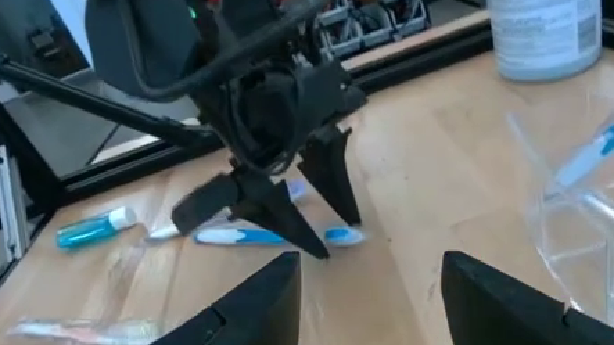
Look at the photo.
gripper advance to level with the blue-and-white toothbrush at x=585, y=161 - 0.139 m.
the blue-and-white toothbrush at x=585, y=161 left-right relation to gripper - Right.
